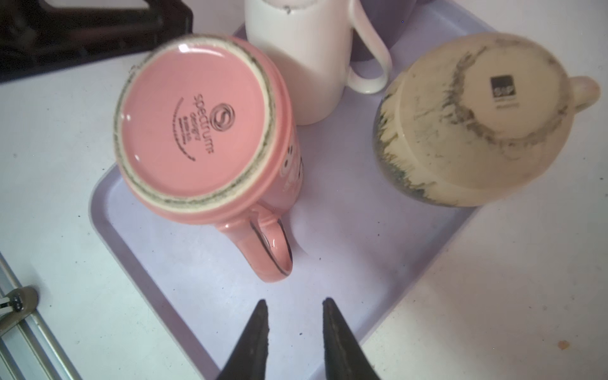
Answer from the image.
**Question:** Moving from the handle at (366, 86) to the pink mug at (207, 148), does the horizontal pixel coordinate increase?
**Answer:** no

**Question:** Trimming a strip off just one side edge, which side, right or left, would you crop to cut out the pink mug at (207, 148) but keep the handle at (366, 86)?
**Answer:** left

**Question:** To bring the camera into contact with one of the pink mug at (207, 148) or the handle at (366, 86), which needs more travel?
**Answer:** the handle

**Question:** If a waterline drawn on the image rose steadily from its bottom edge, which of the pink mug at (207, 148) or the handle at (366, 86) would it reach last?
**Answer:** the handle

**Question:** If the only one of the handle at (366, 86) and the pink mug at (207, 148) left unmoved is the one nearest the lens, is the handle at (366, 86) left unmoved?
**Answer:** no

